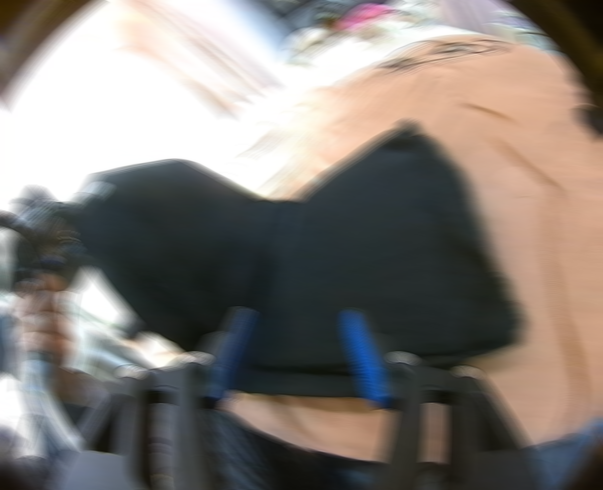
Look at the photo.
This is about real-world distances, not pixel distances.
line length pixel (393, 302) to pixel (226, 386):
14.7 cm
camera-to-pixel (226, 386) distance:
7.0 cm
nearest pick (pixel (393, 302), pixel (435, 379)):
pixel (435, 379)
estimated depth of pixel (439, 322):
14.4 cm
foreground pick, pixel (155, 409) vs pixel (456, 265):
pixel (155, 409)
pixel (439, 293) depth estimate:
15.8 cm
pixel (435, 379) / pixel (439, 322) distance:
9.5 cm
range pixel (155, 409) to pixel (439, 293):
19.0 cm
